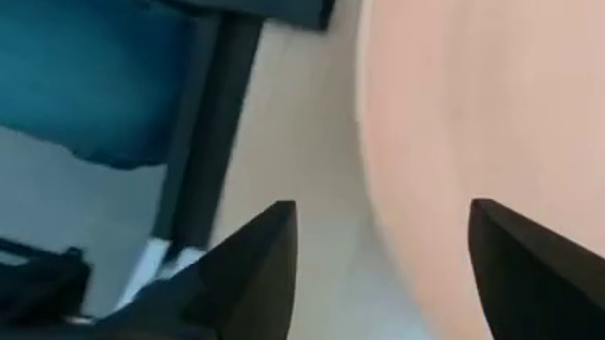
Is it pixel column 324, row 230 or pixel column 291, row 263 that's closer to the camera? pixel column 291, row 263
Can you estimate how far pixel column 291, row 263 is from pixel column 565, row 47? around 4.9 inches
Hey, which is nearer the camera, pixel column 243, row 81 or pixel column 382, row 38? pixel column 382, row 38
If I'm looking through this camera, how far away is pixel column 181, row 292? around 2.7 inches
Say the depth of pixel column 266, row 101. around 7.0 inches
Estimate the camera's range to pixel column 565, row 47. around 6.4 inches
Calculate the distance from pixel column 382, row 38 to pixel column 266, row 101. around 1.9 inches
